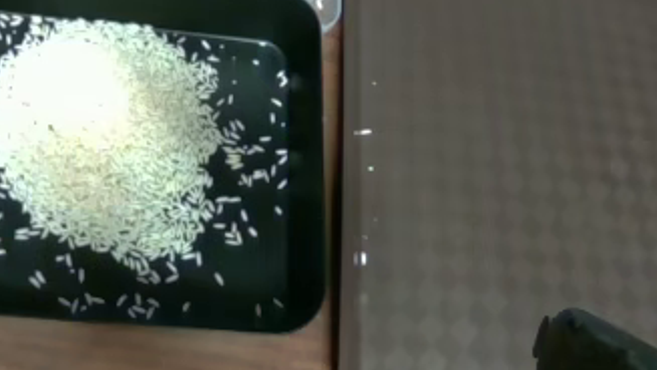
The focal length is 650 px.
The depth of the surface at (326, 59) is 0.400 m.
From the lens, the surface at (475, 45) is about 0.431 m away.
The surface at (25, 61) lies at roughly 0.342 m from the camera.
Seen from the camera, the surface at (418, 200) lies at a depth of 0.382 m.
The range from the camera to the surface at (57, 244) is 0.315 m.
